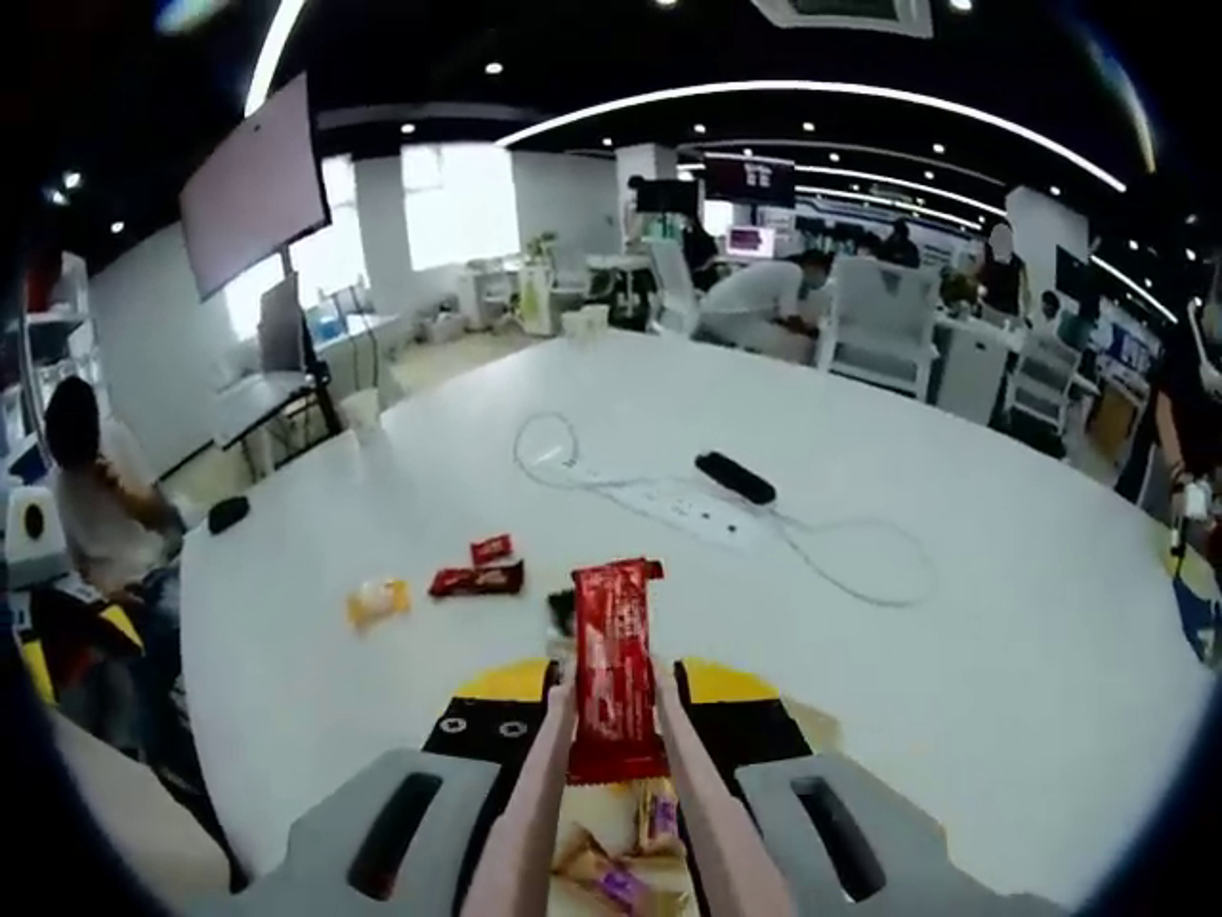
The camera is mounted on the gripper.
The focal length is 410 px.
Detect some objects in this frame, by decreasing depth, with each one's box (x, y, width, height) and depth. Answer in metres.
white office chair: [468, 258, 46, 55], 4.207 m
white office chair: [546, 241, 46, 59], 3.427 m
large display screen: [705, 155, 91, 55], 1.997 m
white office chair: [643, 239, 56, 99], 1.862 m
white office chair: [815, 256, 123, 145], 1.362 m
white paper cup: [582, 304, 29, 32], 1.015 m
white paper cup: [561, 311, 27, 31], 0.983 m
white paper cup: [340, 388, 40, 51], 0.607 m
black oblong device: [695, 451, 82, 55], 0.477 m
white power strip: [550, 462, 218, 88], 0.451 m
dark red snack bar: [470, 535, 44, 32], 0.395 m
dark red snack bar: [430, 562, 95, 36], 0.354 m

